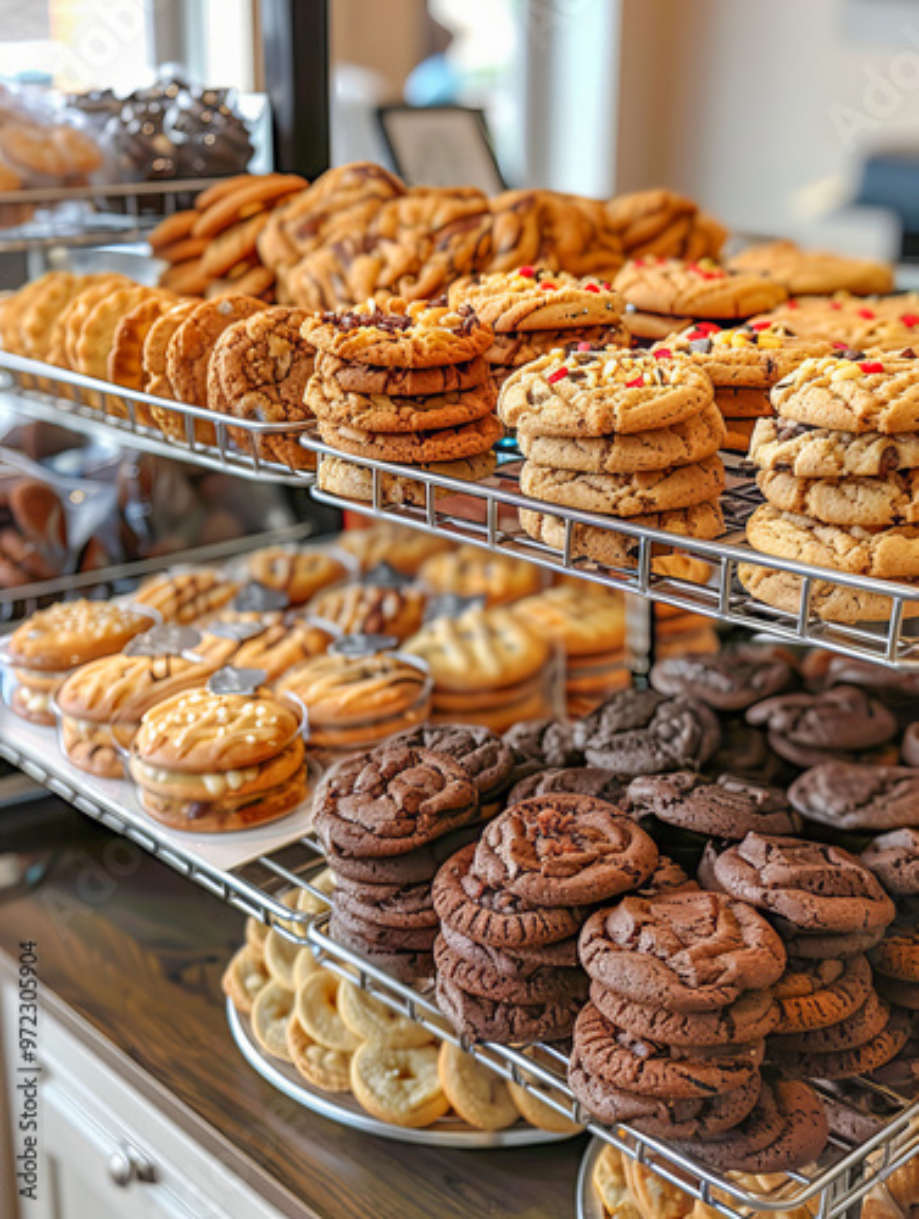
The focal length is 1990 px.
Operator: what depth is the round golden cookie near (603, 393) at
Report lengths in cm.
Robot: The round golden cookie near (603, 393) sits about 77 centimetres away.
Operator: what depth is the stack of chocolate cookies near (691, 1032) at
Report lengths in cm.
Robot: The stack of chocolate cookies near (691, 1032) sits about 76 centimetres away.
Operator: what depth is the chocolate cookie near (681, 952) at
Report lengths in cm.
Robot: The chocolate cookie near (681, 952) sits about 77 centimetres away.
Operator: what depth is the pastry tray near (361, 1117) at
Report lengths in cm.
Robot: The pastry tray near (361, 1117) sits about 99 centimetres away.
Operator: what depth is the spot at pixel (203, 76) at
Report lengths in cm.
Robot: The spot at pixel (203, 76) sits about 120 centimetres away.
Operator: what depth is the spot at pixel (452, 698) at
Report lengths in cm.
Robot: The spot at pixel (452, 698) sits about 116 centimetres away.
